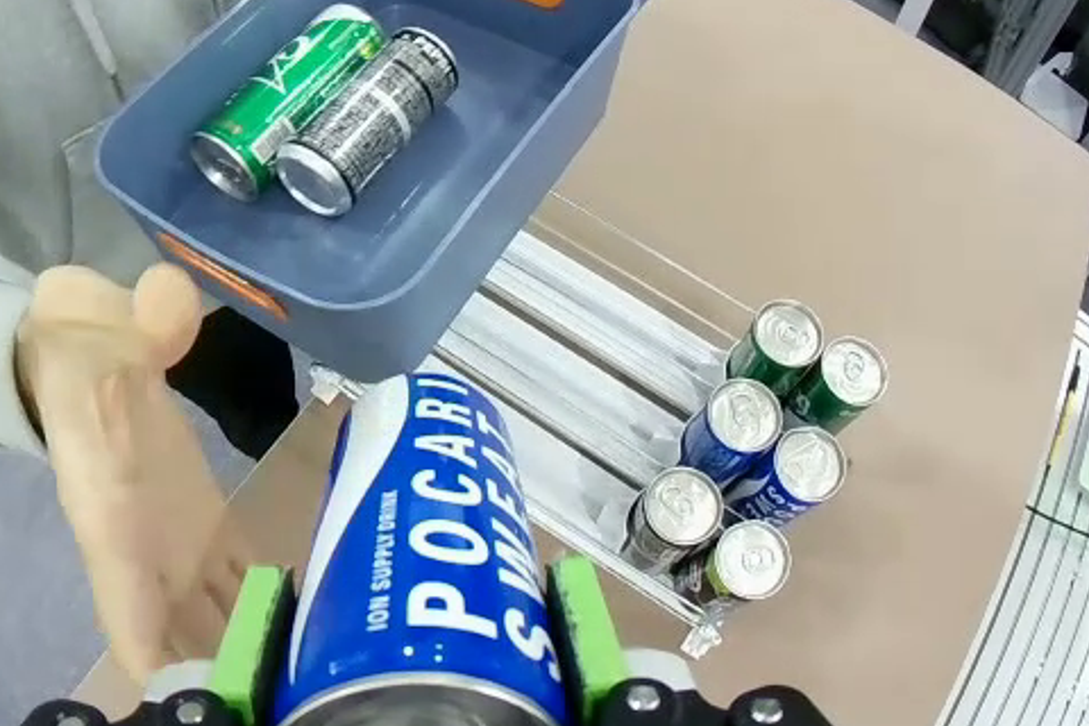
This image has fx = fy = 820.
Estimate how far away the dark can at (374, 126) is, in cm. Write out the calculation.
Real span ~ 4.7 cm
Edges: (341, 93), (397, 149)
Span in the image = sqrt((397 - 341)**2 + (149 - 93)**2) = 79 px
Depth = focal length * real span / span in the image = 820 * 4.7 / 79 = 48.8 cm
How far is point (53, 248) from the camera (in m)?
0.55
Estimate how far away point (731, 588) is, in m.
0.48
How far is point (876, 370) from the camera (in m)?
0.52
